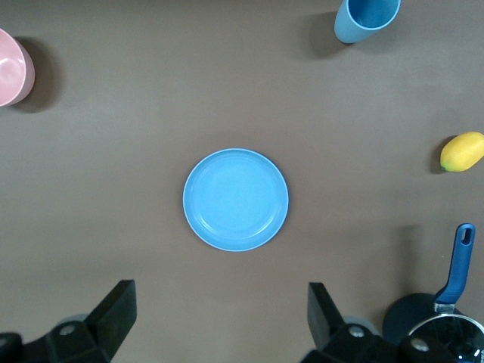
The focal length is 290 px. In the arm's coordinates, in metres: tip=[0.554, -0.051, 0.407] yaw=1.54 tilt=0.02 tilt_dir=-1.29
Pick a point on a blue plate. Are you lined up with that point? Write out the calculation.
Blue plate: at (235, 200)
Going straight down, the gripper lands at: (240, 188)
Gap right in the picture: about -0.009 m
Gap up in the picture: about -0.022 m
Picture right, in the arm's axes = (cos(yaw), sin(yaw)) = (cos(1.54), sin(1.54)) = (0.031, 1.000)
Picture up, in the arm's axes = (-sin(yaw), cos(yaw)) = (-1.000, 0.031)
Move = gap right * picture right + gap up * picture up = -0.009 * (0.031, 1.000) + (-0.022) * (-1.000, 0.031) = (0.022, -0.010) m
Target = tip + move = (0.554, -0.051) + (0.022, -0.010) = (0.576, -0.061) m
Length of the move = sqrt(0.022^2 + (-0.010)^2) = 0.024 m
Lined up (within 0.02 m)? 0.024 >= 0.02, so no
